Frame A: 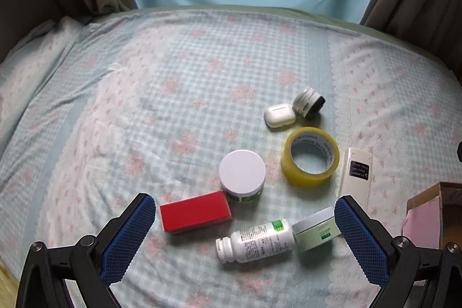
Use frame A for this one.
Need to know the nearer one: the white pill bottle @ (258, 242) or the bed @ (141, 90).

The white pill bottle.

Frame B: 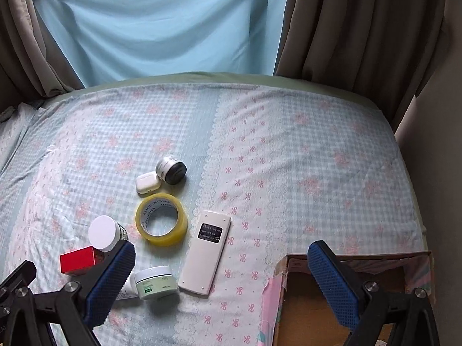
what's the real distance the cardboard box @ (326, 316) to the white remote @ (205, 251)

26.0 centimetres.

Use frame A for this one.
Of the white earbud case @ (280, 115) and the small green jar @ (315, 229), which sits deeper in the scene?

The white earbud case.

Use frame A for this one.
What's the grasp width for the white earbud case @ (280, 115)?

6.0 centimetres.

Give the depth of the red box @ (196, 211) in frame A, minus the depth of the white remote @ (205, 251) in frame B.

-6.0 centimetres.

